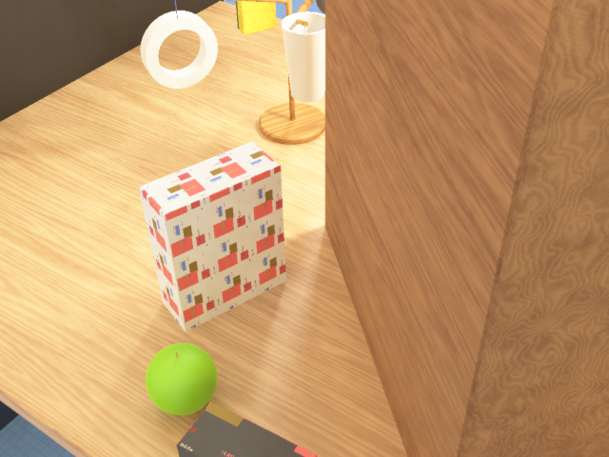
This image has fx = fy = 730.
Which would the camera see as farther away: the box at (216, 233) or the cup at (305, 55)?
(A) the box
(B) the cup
(B) the cup
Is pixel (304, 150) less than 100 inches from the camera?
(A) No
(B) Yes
(B) Yes
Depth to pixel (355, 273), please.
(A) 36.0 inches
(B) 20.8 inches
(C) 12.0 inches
(A) 36.0 inches
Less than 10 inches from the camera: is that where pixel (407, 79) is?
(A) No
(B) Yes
(A) No
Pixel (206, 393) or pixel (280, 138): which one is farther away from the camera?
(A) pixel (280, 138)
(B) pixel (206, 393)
(A) pixel (280, 138)
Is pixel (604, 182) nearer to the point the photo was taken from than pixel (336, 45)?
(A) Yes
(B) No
(A) Yes
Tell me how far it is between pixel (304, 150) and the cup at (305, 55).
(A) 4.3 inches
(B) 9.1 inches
(B) 9.1 inches
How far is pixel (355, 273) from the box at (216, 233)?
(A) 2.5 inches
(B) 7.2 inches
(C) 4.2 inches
(B) 7.2 inches
